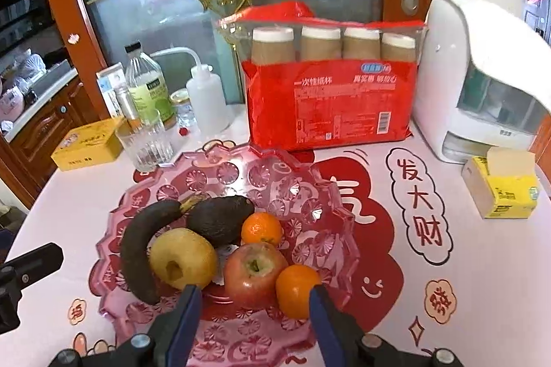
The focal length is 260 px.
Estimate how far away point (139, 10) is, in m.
0.368
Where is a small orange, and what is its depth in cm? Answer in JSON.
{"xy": [295, 282], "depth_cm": 19.8}
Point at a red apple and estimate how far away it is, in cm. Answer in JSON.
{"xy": [252, 268], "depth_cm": 23.4}
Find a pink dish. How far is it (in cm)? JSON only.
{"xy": [238, 341], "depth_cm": 21.5}
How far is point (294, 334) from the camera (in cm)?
19.9
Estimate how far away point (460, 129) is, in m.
0.292
